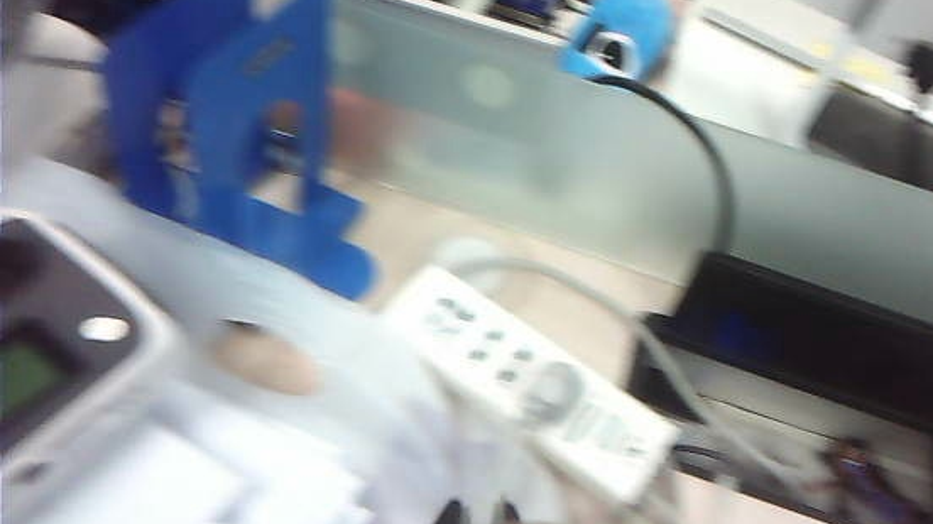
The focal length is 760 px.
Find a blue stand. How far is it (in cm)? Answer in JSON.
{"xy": [178, 46], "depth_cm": 44.3}
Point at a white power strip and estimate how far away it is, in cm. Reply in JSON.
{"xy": [611, 442], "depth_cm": 46.8}
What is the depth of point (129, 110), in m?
0.43
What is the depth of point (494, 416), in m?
0.47
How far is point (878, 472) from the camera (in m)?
0.54
